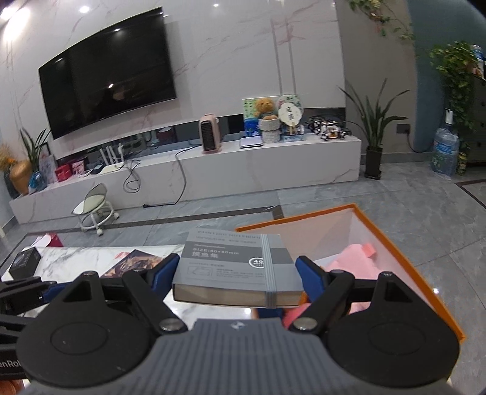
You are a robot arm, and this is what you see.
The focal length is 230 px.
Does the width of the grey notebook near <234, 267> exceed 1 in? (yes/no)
yes
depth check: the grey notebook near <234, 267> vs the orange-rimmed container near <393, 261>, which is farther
the orange-rimmed container
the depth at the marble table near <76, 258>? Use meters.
approx. 0.504 m
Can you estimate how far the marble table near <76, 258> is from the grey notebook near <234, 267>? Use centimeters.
approx. 59.4 cm
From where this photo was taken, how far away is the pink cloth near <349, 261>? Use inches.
approx. 12.6 in
